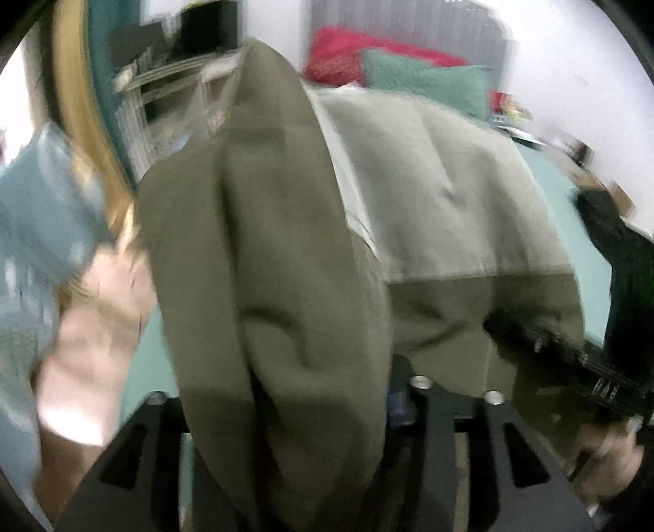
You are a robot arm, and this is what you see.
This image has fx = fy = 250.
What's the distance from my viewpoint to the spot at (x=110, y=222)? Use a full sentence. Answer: Relative to the camera, the spot at (x=110, y=222) sits at a depth of 0.968 meters.
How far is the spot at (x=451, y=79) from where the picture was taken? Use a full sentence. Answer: Along the camera's viewing axis, the spot at (x=451, y=79) is 0.822 meters out.
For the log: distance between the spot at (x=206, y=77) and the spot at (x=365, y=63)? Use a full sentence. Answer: The spot at (x=365, y=63) lies at a distance from the spot at (x=206, y=77) of about 0.935 meters.
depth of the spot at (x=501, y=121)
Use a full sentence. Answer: The estimated depth of the spot at (x=501, y=121) from the camera is 0.996 meters.
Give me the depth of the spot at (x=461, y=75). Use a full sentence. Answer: The distance from the camera to the spot at (x=461, y=75) is 0.800 meters.
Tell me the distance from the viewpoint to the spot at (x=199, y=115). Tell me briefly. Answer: The spot at (x=199, y=115) sits 1.209 meters from the camera.
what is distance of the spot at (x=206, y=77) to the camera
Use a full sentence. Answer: By my estimate, the spot at (x=206, y=77) is 1.074 meters from the camera.
